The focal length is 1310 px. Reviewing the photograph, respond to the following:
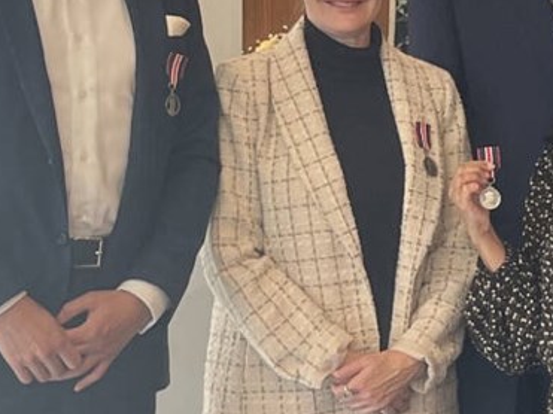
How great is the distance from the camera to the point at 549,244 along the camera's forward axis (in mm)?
2113

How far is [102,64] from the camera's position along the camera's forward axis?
213 cm

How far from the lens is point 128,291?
6.95ft

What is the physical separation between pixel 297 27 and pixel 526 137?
0.46 m

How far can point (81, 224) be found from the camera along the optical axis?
2138mm

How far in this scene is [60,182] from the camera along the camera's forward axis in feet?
6.79

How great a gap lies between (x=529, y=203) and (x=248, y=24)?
1.33 metres

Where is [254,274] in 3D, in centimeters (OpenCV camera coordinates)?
(-3, 11, 214)

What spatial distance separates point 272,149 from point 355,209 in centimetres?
17

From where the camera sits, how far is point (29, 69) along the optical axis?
2.04 meters

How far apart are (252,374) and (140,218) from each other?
1.04ft

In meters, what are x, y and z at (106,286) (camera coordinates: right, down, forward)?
(-0.27, 0.13, 2.14)

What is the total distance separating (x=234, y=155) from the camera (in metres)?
2.21

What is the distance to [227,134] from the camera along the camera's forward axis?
7.28 feet

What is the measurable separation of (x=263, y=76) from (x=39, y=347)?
0.57 metres

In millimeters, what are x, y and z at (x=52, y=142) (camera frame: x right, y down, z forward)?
(-341, -101, 2056)

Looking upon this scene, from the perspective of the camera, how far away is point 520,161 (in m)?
2.33

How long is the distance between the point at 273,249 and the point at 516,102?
53 centimetres
